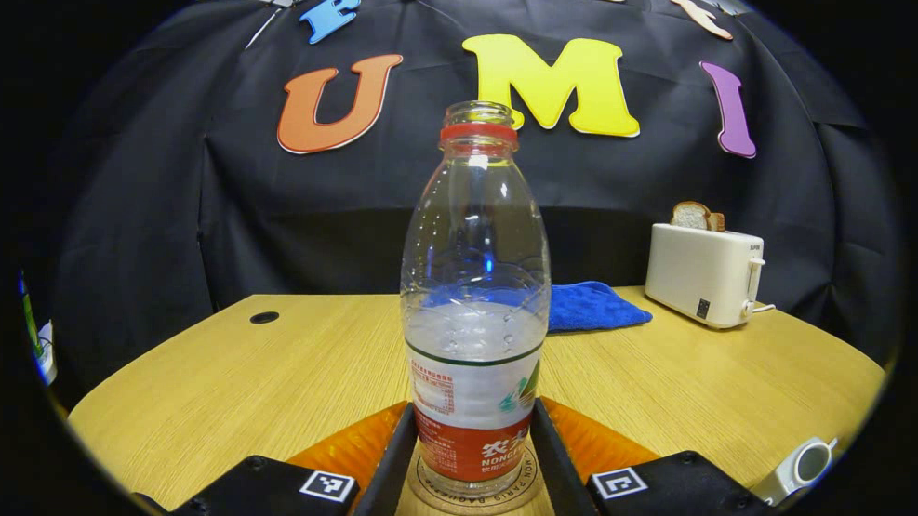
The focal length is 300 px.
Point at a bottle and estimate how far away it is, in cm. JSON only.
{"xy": [476, 247], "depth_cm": 9.4}
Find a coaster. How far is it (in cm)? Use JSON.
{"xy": [489, 505], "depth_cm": 11.8}
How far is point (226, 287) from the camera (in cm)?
52.5
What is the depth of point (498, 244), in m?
0.10
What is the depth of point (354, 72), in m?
0.44
